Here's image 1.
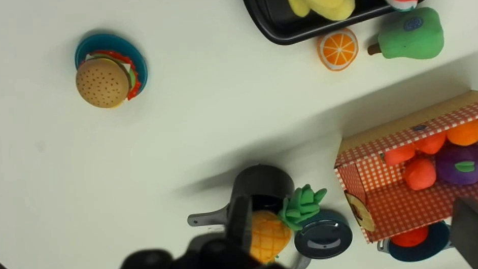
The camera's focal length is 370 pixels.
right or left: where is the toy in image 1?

right

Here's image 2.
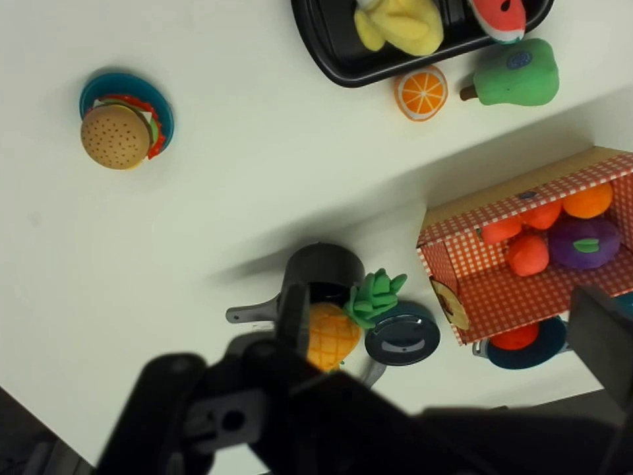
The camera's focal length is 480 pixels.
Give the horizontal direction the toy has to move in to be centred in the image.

left

